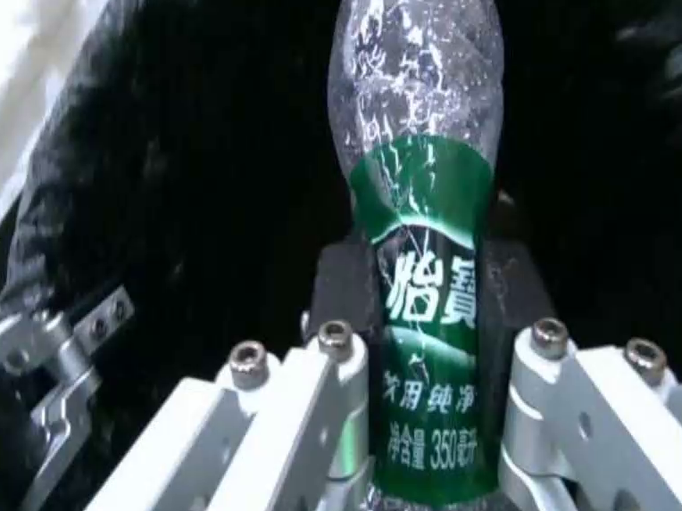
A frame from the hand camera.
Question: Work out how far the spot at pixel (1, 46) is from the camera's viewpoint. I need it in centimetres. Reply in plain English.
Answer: The distance between the lens and the spot at pixel (1, 46) is 44.2 cm.

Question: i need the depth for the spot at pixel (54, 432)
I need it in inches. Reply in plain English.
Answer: Measured from the camera, the spot at pixel (54, 432) is 5.7 in away.

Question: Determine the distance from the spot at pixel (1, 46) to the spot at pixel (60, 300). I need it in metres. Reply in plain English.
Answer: Going straight from the spot at pixel (1, 46) to the spot at pixel (60, 300) covers 0.400 m.

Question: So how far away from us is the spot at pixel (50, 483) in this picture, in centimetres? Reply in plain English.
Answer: The spot at pixel (50, 483) is at a depth of 14.0 cm.

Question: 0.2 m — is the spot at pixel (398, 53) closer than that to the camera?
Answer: Yes.

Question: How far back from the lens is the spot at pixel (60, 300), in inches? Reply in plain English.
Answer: The range from the camera to the spot at pixel (60, 300) is 6.2 in.

